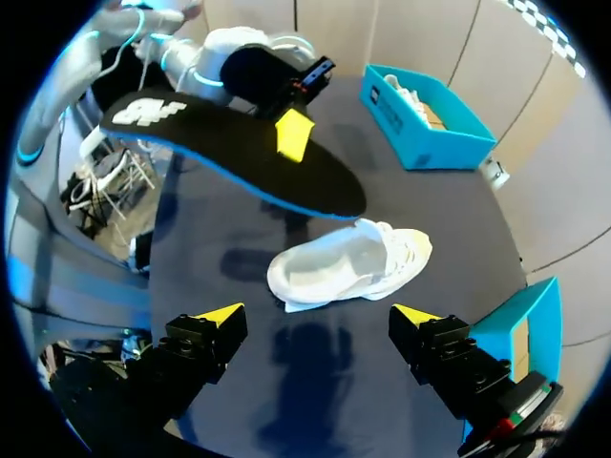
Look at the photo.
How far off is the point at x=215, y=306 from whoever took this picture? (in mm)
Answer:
Approximately 318 mm
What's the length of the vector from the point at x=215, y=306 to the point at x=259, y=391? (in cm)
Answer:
Approximately 17.6 cm
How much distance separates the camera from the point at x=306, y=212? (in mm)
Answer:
Approximately 136 mm
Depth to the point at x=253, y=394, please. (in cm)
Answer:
Approximately 25.8 cm
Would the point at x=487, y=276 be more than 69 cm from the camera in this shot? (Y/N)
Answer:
N
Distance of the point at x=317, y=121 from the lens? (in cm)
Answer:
Approximately 51.6 cm
